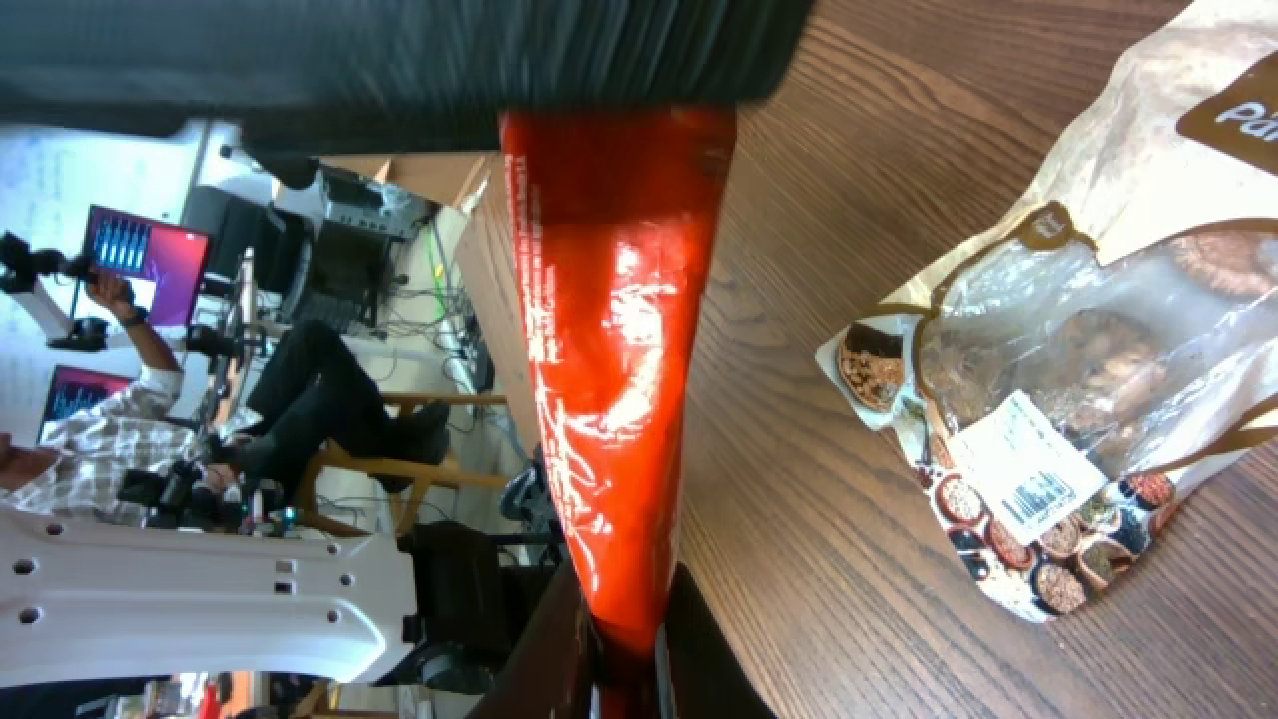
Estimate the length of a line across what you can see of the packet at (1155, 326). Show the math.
Real size ≈ 12.8 cm
Endpoints: (1027, 193), (1265, 441)
Size in the image = √((1265 − 1027)² + (441 − 193)²) = 344 px
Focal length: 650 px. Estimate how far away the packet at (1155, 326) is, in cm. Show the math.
Depth = focal length × real size / size in the image = 650 × 12.8 / 344 = 24.2 cm
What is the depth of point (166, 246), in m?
2.659
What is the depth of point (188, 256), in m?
2.697
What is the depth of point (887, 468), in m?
0.323
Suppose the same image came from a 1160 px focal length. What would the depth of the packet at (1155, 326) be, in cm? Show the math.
Depth = focal length × real size / size in the image = 1160 × 12.8 / 344 = 43.2 cm
